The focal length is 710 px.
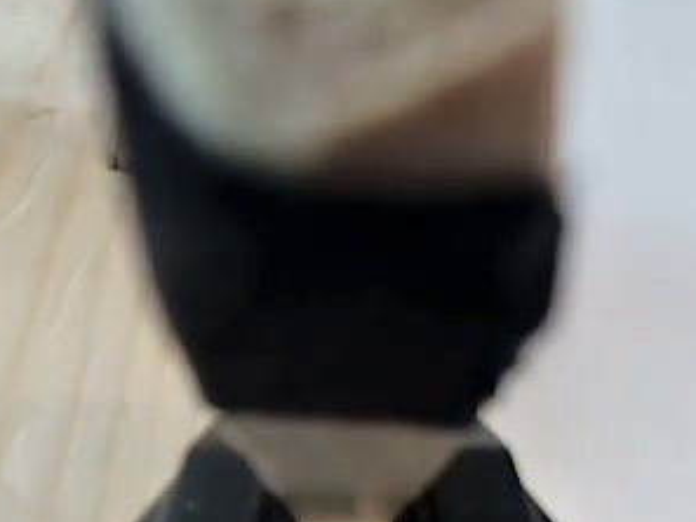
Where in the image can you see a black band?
(337,292)

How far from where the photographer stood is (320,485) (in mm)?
68

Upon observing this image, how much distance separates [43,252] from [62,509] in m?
0.053

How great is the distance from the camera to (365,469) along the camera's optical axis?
6.7 centimetres

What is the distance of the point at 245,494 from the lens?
6.7 cm

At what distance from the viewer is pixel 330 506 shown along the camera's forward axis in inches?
2.75

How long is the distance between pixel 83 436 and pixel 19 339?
0.077 ft

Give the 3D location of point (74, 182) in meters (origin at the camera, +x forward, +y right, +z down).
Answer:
(0.153, -0.057, -0.016)

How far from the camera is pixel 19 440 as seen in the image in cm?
12.2

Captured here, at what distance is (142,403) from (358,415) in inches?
3.07

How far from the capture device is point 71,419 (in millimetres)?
125

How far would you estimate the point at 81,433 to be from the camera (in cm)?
12.4

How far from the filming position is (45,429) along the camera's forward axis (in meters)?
0.124

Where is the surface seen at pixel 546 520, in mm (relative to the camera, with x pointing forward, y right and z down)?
(66, 19, 25)
